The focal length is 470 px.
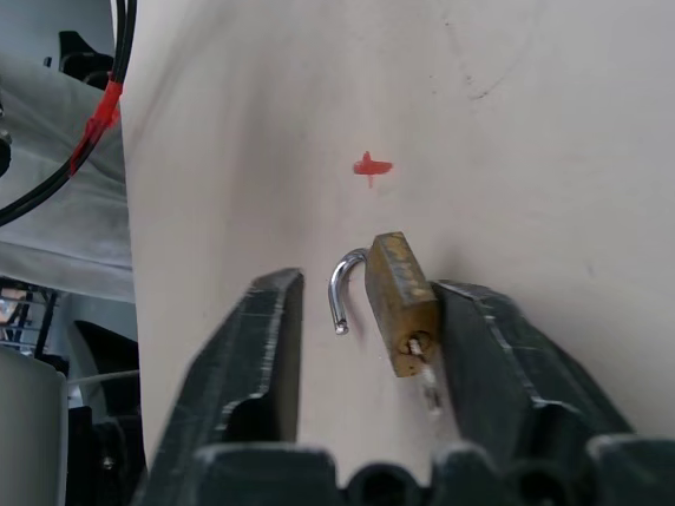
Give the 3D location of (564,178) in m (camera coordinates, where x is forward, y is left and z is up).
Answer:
(0.097, -0.047, 0.015)

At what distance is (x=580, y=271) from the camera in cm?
9.0

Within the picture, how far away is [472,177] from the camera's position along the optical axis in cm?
11.4

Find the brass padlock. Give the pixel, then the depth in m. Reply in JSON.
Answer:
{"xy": [401, 299], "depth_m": 0.097}

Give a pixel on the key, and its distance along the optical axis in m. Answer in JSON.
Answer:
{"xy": [430, 387], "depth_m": 0.106}

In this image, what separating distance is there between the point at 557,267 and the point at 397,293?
32mm

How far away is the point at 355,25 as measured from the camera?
0.16 metres

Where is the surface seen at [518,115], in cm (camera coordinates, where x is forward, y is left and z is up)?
(10.9, -4.2, 3.2)

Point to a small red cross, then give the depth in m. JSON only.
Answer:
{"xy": [371, 165], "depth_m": 0.142}

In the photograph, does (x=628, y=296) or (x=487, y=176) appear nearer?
(x=628, y=296)

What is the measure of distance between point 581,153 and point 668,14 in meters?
0.03

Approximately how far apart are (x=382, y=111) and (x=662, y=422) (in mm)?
106

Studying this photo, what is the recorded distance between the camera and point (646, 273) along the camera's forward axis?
82 millimetres

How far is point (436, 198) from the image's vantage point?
0.12 metres

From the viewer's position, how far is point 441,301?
101 mm

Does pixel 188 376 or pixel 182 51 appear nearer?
pixel 188 376

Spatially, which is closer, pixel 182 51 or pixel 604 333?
pixel 604 333

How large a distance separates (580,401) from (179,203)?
0.21 meters

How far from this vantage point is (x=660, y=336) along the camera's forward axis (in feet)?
0.26

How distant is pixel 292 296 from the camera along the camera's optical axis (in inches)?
3.72
